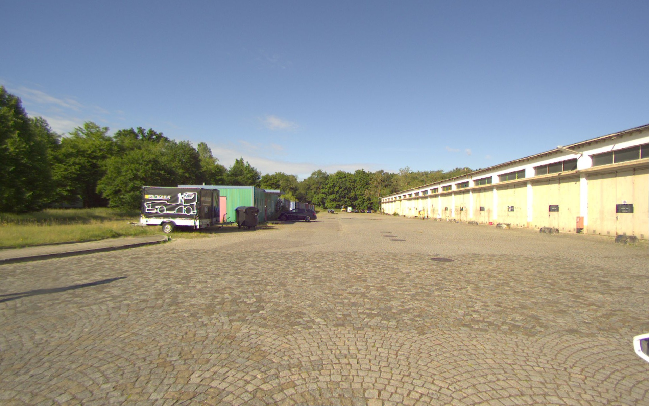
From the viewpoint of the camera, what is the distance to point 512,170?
29.9 meters

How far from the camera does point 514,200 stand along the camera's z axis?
29.7 m

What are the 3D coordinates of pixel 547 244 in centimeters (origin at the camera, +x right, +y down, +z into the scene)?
(930, 156, 1406)

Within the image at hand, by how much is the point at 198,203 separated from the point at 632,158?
22.8 meters

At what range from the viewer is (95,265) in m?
7.53

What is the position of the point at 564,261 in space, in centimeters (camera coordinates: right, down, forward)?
(670, 151, 937)

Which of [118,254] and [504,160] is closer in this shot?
[118,254]

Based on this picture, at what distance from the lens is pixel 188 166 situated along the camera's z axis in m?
63.3

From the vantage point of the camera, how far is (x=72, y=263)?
7.98m

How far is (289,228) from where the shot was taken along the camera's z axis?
19.8 meters

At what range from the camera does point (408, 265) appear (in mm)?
8473

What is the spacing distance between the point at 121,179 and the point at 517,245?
48264 millimetres

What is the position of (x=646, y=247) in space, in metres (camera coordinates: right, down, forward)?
(12.72, 1.60, 13.23)

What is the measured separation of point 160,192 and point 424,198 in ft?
164

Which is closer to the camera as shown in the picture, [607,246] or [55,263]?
[55,263]

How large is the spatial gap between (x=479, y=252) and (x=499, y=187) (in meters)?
24.7

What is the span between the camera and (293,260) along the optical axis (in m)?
8.68

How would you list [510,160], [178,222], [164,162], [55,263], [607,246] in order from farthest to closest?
[164,162] > [510,160] > [178,222] > [607,246] > [55,263]

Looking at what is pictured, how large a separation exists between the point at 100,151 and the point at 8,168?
36898mm

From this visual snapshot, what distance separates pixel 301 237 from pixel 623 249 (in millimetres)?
12584

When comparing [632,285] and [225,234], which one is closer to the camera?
[632,285]

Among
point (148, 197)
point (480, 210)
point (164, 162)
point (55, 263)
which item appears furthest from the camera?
point (164, 162)

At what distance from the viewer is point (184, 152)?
2353 inches
